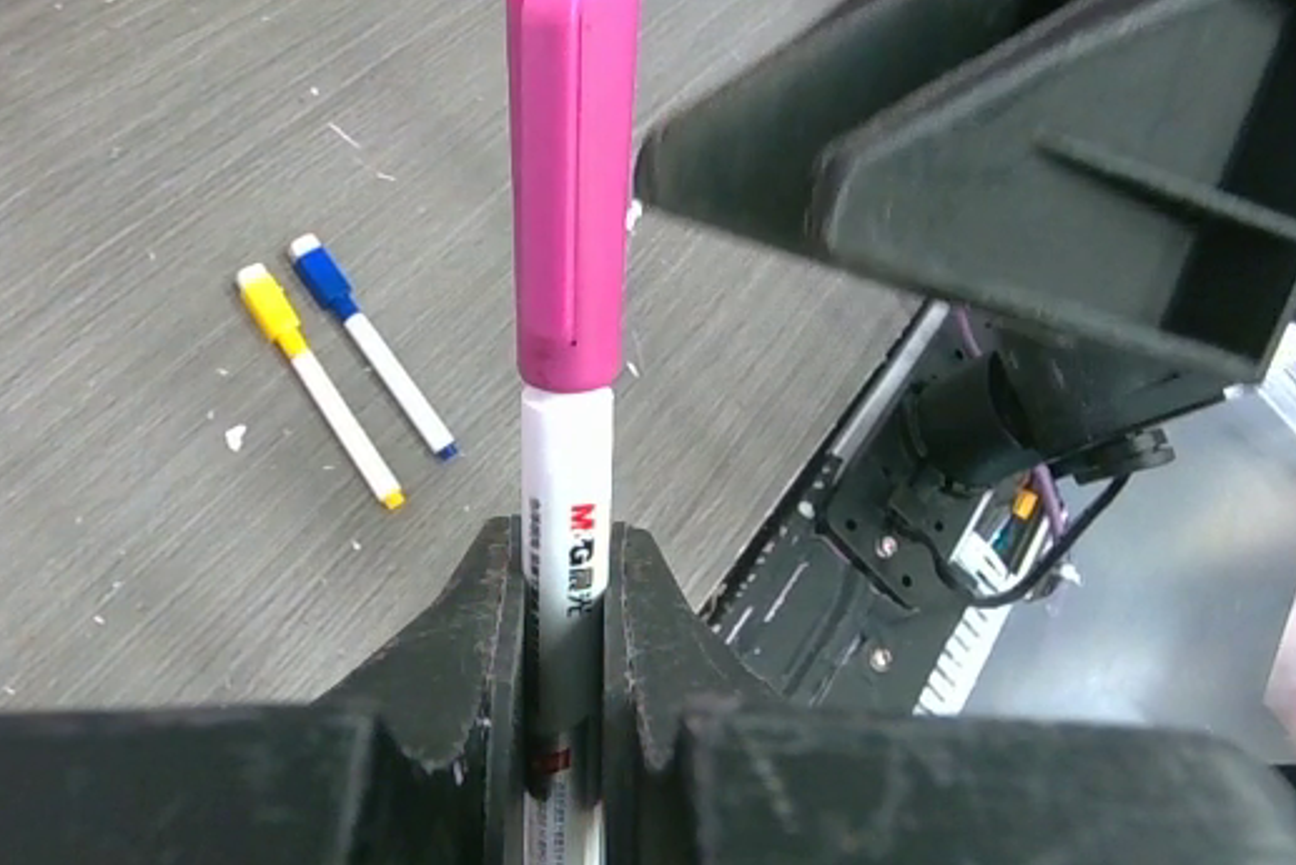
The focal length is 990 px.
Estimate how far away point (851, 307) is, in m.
0.546
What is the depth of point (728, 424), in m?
0.483
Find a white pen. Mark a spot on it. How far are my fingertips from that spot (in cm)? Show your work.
Where the fingertips would meet: pixel (557, 545), depth ~ 14.9 cm
White pen: pixel (317, 272), depth ~ 40.7 cm
Forward = object depth - fingertip depth = 40.7 - 14.9 = 25.8 cm
Right of the fingertips ~ -10.4 cm
Down from the fingertips ~ -8.4 cm
Distance = sqrt(forward**2 + right**2 + down**2) = sqrt(25.8**2 + (-10.4)**2 + (-8.4)**2) = 29.1 cm
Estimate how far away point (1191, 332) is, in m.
0.156
